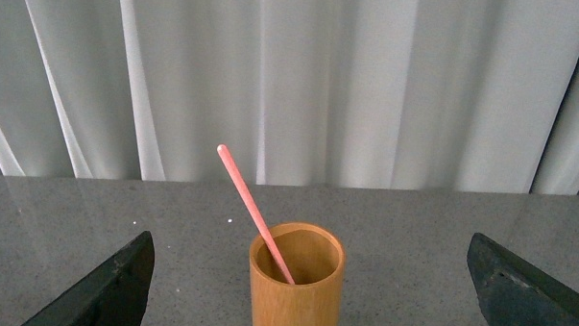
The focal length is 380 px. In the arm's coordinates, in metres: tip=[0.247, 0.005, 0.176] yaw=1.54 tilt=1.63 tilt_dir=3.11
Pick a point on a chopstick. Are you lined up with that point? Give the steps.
Chopstick: pixel (253, 211)
Spot straight below the gripper: below the picture
Offset right in the picture: about -0.028 m
Offset up in the picture: about 0.198 m
Picture right, in the arm's axes = (cos(yaw), sin(yaw)) = (cos(1.54), sin(1.54)) = (0.031, 1.000)
Picture up, in the arm's axes = (-sin(yaw), cos(yaw)) = (-1.000, 0.031)
Move = offset right * picture right + offset up * picture up = -0.028 * (0.031, 1.000) + 0.198 * (-1.000, 0.031) = (-0.199, -0.022) m
Target = tip + move = (0.247, 0.005) + (-0.199, -0.022) = (0.048, -0.017) m
Distance to move = sqrt((-0.199)^2 + (-0.022)^2) = 0.200 m
Lined up (within 0.02 m)? 0.200 >= 0.02, so no
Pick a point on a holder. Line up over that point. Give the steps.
Holder: pixel (296, 301)
Spot straight below the gripper: below the picture
Offset right in the picture: about 0.006 m
Offset up in the picture: about 0.136 m
Picture right, in the arm's axes = (cos(yaw), sin(yaw)) = (cos(1.54), sin(1.54)) = (0.031, 1.000)
Picture up, in the arm's axes = (-sin(yaw), cos(yaw)) = (-1.000, 0.031)
Move = offset right * picture right + offset up * picture up = 0.006 * (0.031, 1.000) + 0.136 * (-1.000, 0.031) = (-0.136, 0.010) m
Target = tip + move = (0.247, 0.005) + (-0.136, 0.010) = (0.111, 0.015) m
Distance to move = sqrt((-0.136)^2 + 0.010^2) = 0.136 m
Lined up to begin with (within 0.02 m)? 0.136 >= 0.02, so no
